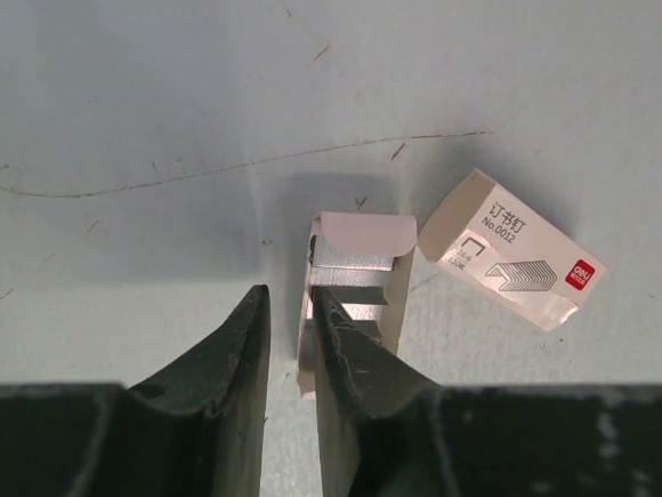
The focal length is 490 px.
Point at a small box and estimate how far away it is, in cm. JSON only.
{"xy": [489, 240], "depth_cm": 14.6}
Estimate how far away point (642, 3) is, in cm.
14.6
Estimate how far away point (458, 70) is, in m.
0.145
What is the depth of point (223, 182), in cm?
14.7
